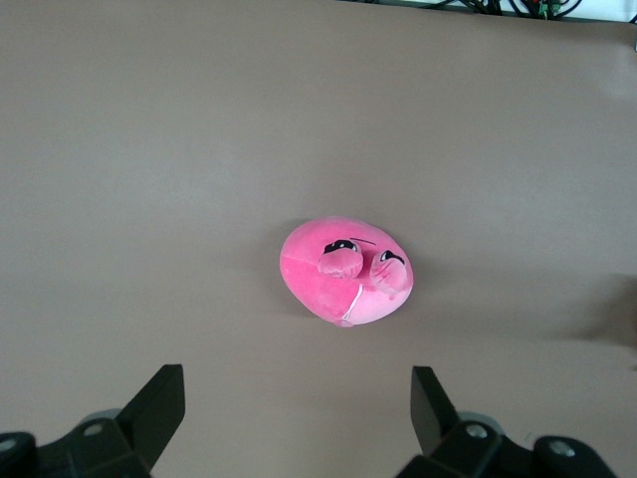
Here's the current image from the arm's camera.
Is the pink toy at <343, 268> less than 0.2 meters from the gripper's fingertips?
No.
